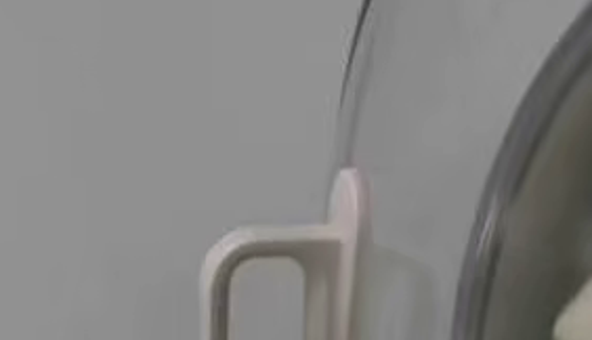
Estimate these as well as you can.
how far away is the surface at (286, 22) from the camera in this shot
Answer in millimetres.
559 mm
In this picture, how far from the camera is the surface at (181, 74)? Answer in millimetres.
548 mm
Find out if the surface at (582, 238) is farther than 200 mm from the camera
yes
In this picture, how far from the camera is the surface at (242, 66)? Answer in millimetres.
554 mm
